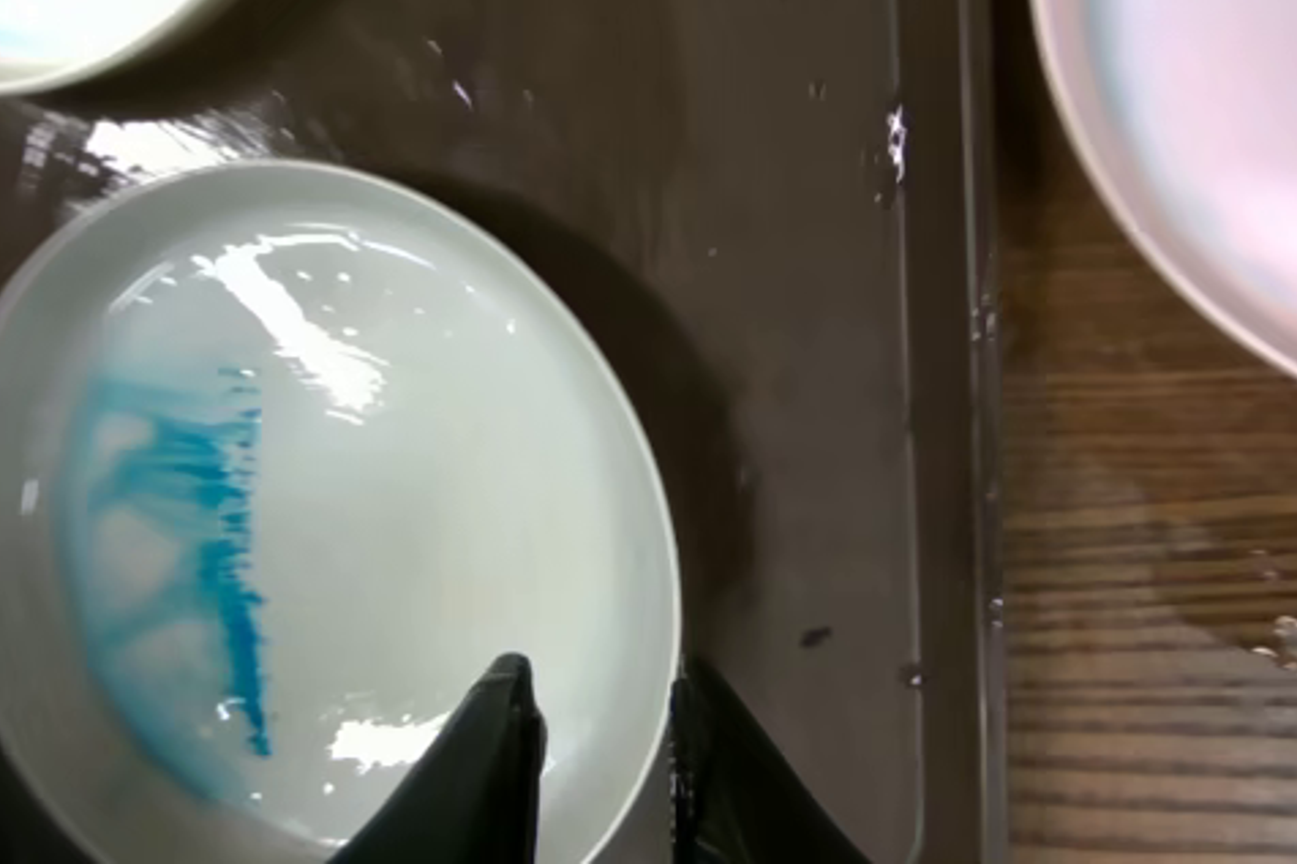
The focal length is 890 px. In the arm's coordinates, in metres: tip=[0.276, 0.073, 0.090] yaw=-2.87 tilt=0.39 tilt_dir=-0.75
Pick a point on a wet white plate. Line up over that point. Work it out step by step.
Wet white plate: pixel (1260, 14)
Going straight down, the gripper lands at: (701, 486)
Error right in the image ≈ 0.100 m
Error up in the image ≈ 0.093 m
Image right, in the arm's axes = (cos(yaw), sin(yaw)) = (cos(-2.87), sin(-2.87)) = (-0.963, -0.268)
Image up, in the arm's axes = (-sin(yaw), cos(yaw)) = (0.268, -0.963)
Move = error right × image right + error up × image up = 0.100 × (-0.963, -0.268) + 0.093 × (0.268, -0.963) = (-0.071, -0.116) m
Goal = tip + move = (0.276, 0.073) + (-0.071, -0.116) = (0.205, -0.043) m
Length of the move = √((-0.071)² + (-0.116)²) = 0.136 m
Lined up already (within 0.02 m)? 0.136 ≥ 0.02, so no
